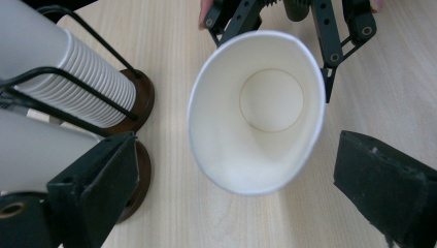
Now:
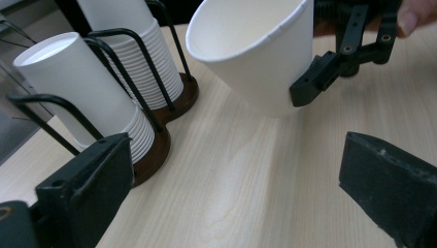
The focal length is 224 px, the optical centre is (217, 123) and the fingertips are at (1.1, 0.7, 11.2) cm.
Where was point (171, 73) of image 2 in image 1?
[116, 83]
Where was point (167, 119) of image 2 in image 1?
[134, 130]
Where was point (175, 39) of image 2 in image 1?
[95, 36]
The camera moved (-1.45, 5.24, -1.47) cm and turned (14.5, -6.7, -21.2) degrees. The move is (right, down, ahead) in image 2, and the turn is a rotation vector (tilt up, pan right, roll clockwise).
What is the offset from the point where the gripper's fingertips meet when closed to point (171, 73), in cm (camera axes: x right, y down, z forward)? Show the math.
Same point in image 1: (116, 83)
Lens distortion: small
With the camera's turn undone = (116, 83) rotated by (-14.5, 6.7, 21.2) degrees = (158, 113)
Disparity in y = 113 − 73 = 40 px
Pixels from centre = 113 − 123 = -10 px
Depth = (focal length × move down − pixels from centre × move ahead) / disparity = (224 × 5.24 − (-10) × (-1.47)) / 40 = (1173.76 − 14.7) / 40 = 1159.06 / 40 = 29.0 cm
Right of the camera = (x − centre x) × depth / focal length = (171 − 217) × 29.0 / 224 = -6.0 cm
Down from the camera = (y − centre y) × depth / focal length = (73 − 123) × 29.0 / 224 = -6.5 cm
From the fingertips = (right, down, depth) − fingertips = (-6.0, -6.5, 29.0) − (1.1, 0.7, 11.2) = (-7.1, -7.2, 17.8) cm
Would the fingertips close on that exact spot? no
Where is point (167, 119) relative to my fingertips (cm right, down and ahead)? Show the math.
Same point in image 1: (134, 130)
Lens distortion: small
With the camera's turn undone = (134, 130) rotated by (-14.5, 6.7, 21.2) degrees = (153, 160)
Disparity in y = 160 − 119 = 41 px
Pixels from centre = 160 − 123 = 37 px
Depth = (focal length × move down − pixels from centre × move ahead) / disparity = (224 × 5.24 − 37 × (-1.47)) / 41 = (1173.76 − (-54.39)) / 41 = 1228.15 / 41 = 30.0 cm
Right of the camera = (x − centre x) × depth / focal length = (167 − 217) × 30.0 / 224 = -6.7 cm
Down from the camera = (y − centre y) × depth / focal length = (119 − 123) × 30.0 / 224 = -0.5 cm
From the fingertips = (right, down, depth) − fingertips = (-6.7, -0.5, 30.0) − (1.1, 0.7, 11.2) = (-7.8, -1.2, 18.8) cm
Would the fingertips close on that exact spot? no
